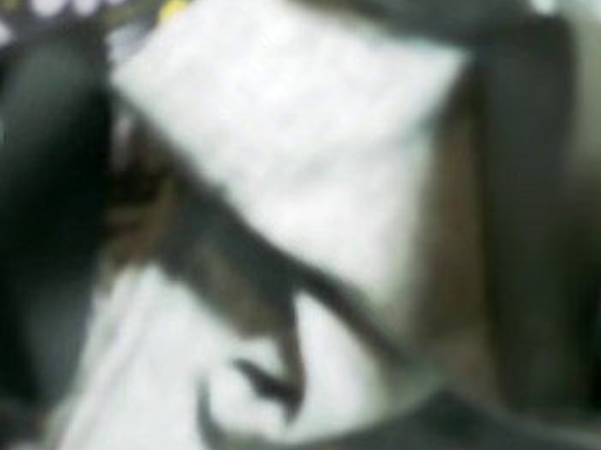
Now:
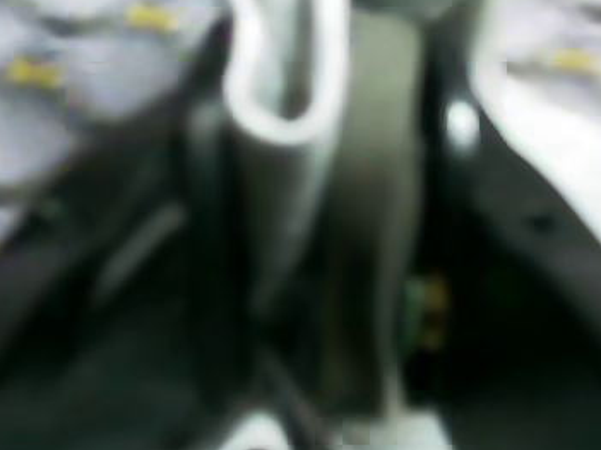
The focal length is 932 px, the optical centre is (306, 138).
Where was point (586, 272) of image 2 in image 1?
on the gripper
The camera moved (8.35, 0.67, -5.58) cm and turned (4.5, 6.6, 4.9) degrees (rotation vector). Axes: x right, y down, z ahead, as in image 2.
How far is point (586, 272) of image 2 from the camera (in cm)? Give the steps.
Match in image 1: it moves with the camera, so can't triangulate
Estimated depth ≈ 8.0 cm
